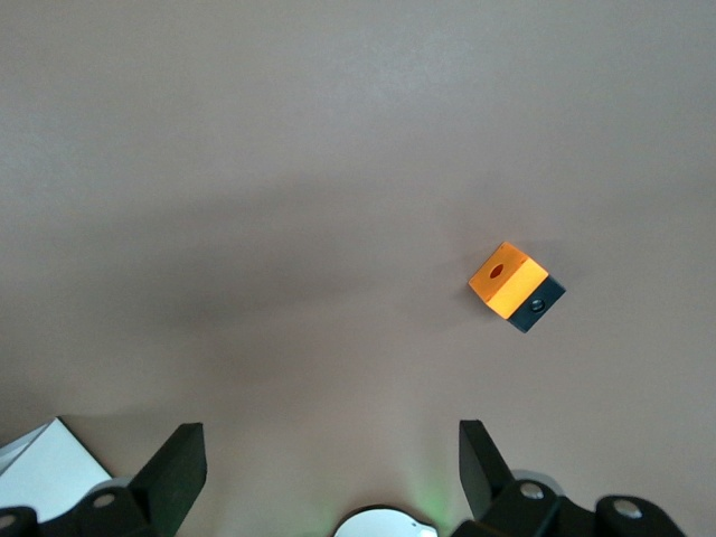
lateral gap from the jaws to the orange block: Right 19 cm
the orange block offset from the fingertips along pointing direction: 33 cm
